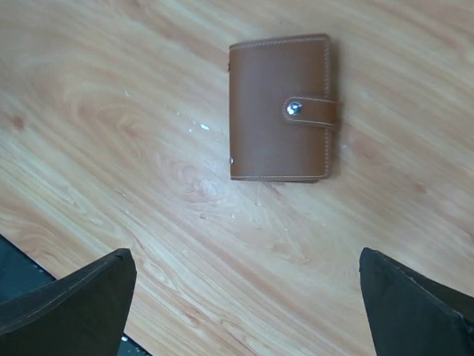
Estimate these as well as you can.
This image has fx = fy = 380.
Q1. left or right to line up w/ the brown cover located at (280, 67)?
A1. right

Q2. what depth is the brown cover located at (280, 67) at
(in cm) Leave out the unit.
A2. 28.0

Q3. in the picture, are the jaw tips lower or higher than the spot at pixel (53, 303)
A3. higher

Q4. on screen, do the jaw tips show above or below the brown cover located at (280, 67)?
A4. below

